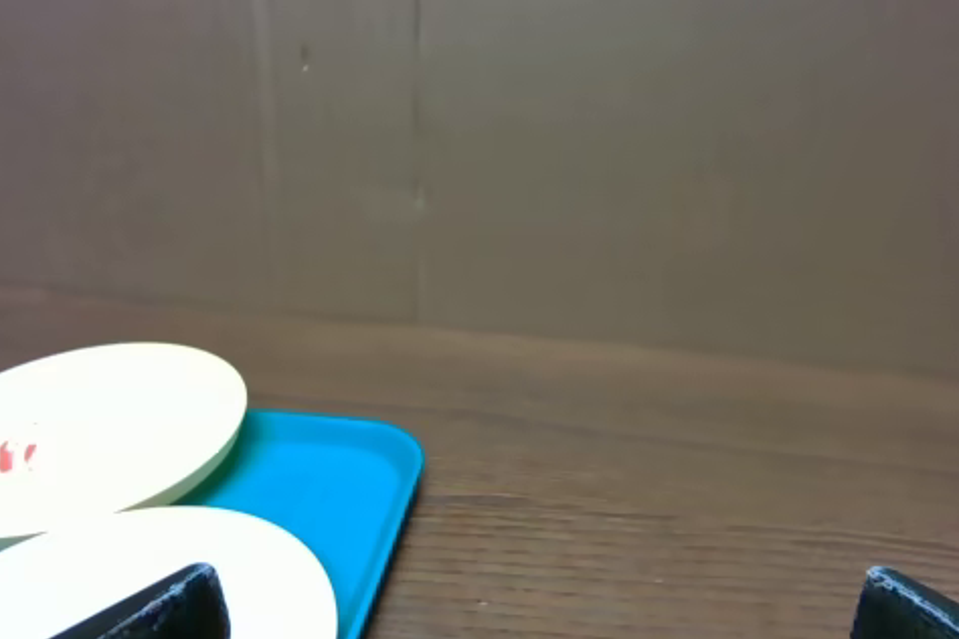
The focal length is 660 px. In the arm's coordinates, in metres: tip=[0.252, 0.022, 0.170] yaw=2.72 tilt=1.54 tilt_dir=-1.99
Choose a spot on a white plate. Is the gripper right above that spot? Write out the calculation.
White plate: at (241, 589)
Spot straight below the gripper: below the image
Error right in the image ≈ -0.131 m
Error up in the image ≈ 0.158 m
Image right, in the arm's axes = (cos(yaw), sin(yaw)) = (cos(2.72), sin(2.72)) = (-0.912, 0.409)
Image up, in the arm's axes = (-sin(yaw), cos(yaw)) = (-0.409, -0.912)
Move = error right · image right + error up · image up = -0.131 · (-0.912, 0.409) + 0.158 · (-0.409, -0.912) = (0.055, -0.198) m
Goal = tip + move = (0.252, 0.022) + (0.055, -0.198) = (0.307, -0.176) m
Length of the move = √(0.055² + (-0.198)²) = 0.205 m
Lined up (within 0.02 m)? 0.205 ≥ 0.02, so no
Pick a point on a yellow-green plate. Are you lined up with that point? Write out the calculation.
Yellow-green plate: at (79, 433)
Spot straight below the gripper: below the image
Error right in the image ≈ -0.285 m
Error up in the image ≈ 0.280 m
Image right, in the arm's axes = (cos(yaw), sin(yaw)) = (cos(2.72), sin(2.72)) = (-0.912, 0.409)
Image up, in the arm's axes = (-sin(yaw), cos(yaw)) = (-0.409, -0.912)
Move = error right · image right + error up · image up = -0.285 · (-0.912, 0.409) + 0.280 · (-0.409, -0.912) = (0.145, -0.372) m
Goal = tip + move = (0.252, 0.022) + (0.145, -0.372) = (0.397, -0.350) m
Length of the move = √(0.145² + (-0.372)²) = 0.399 m
Lined up (within 0.02 m)? 0.399 ≥ 0.02, so no
